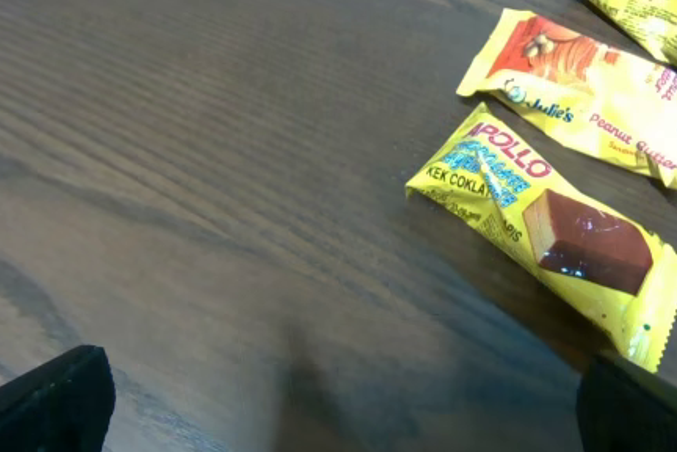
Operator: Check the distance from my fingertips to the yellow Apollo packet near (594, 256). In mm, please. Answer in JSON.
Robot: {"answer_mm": 127}
